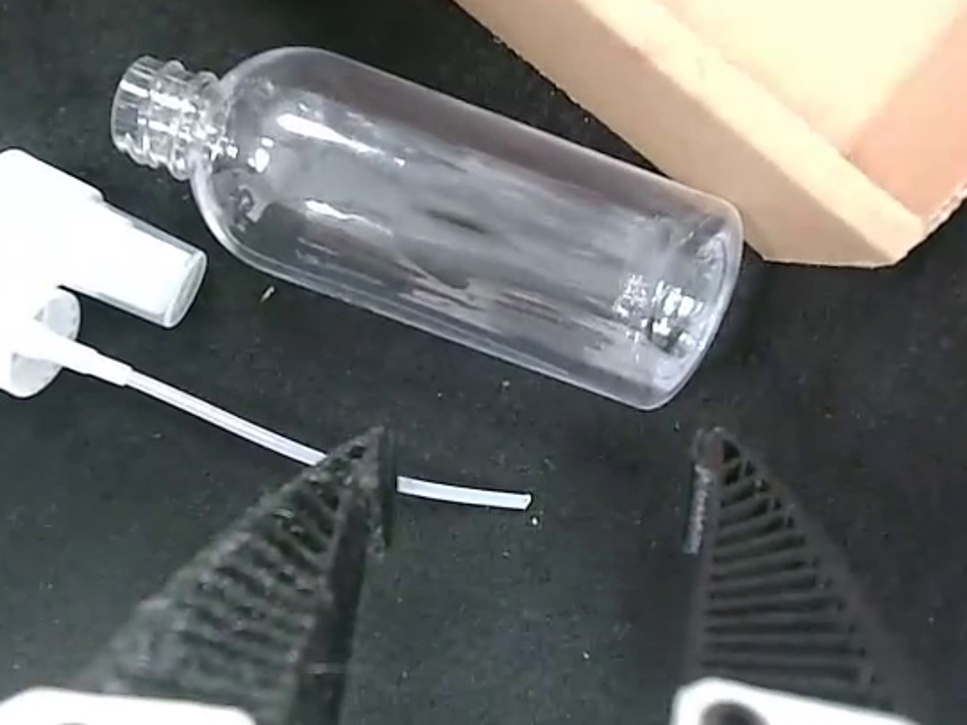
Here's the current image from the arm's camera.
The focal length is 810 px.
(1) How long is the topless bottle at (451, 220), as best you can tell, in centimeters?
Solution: 11.3 cm end to end.
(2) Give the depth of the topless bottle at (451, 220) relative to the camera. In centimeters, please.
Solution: Estimated at 13.7 cm.
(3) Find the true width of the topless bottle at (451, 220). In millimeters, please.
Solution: Maybe 41 mm.
